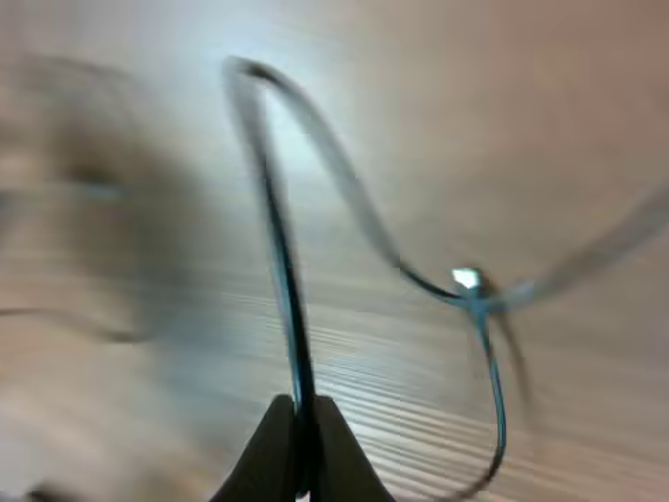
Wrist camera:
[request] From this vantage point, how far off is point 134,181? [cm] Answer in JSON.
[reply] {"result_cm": 28.1}
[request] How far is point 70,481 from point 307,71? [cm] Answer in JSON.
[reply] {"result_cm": 46.3}
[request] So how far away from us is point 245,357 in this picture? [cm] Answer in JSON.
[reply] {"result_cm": 27.9}
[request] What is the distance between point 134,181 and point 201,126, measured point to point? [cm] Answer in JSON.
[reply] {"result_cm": 6.9}
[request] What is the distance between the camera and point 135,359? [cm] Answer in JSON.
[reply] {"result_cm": 33.0}
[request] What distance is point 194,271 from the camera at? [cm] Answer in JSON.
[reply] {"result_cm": 27.9}
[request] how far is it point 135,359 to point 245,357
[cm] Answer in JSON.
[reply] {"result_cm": 10.8}
